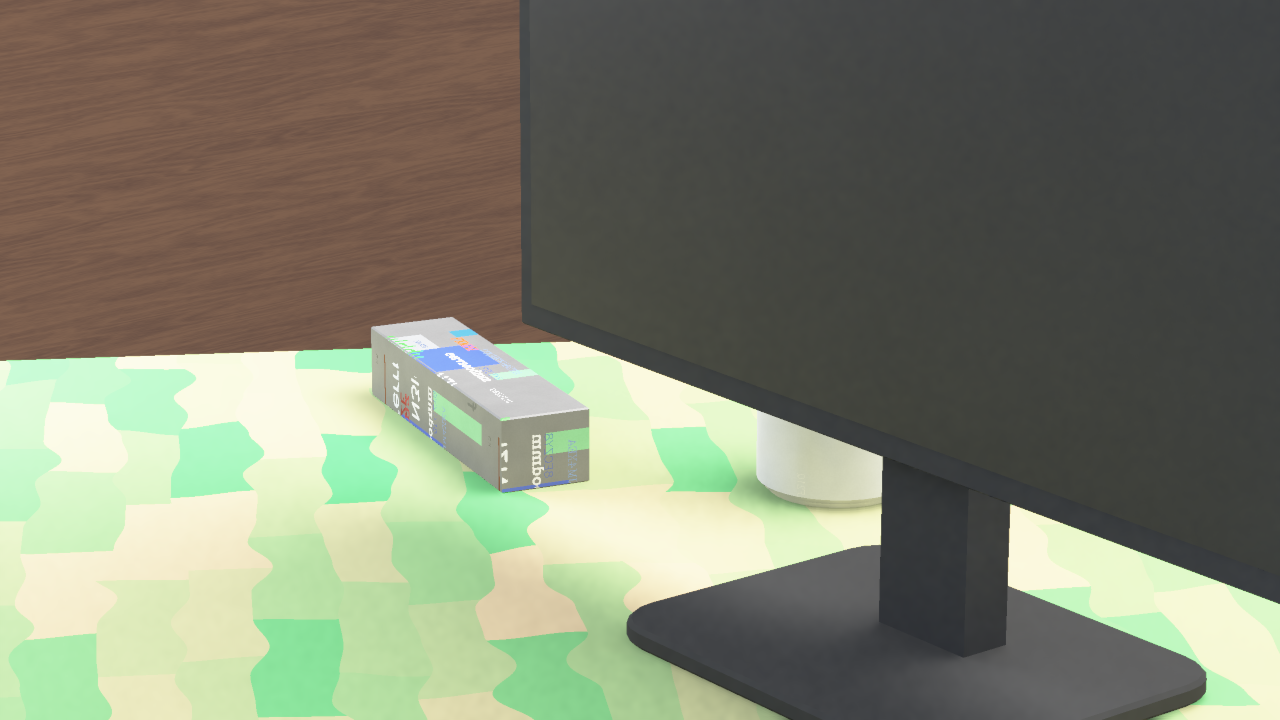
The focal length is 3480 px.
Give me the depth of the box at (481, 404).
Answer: I'd estimate 175 cm.
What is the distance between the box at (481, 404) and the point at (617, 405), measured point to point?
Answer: approx 15 cm
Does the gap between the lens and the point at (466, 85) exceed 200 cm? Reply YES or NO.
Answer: YES
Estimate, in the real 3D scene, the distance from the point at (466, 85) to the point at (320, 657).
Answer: ~316 cm
